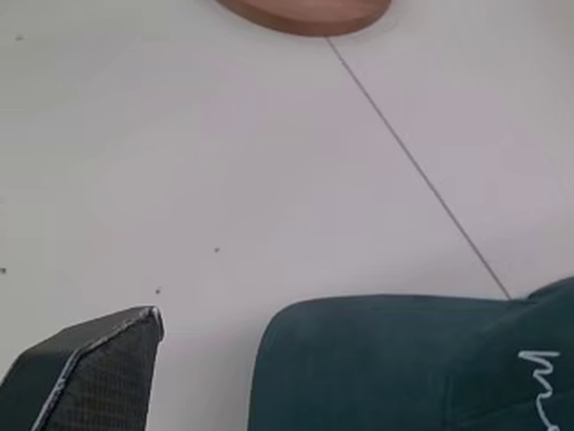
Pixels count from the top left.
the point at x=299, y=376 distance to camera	28.9 cm
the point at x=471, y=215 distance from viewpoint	39.9 cm
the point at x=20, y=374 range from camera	7.4 cm
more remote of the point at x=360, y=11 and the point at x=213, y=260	the point at x=360, y=11
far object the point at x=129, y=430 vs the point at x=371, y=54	the point at x=371, y=54
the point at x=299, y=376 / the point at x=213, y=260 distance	7.8 cm
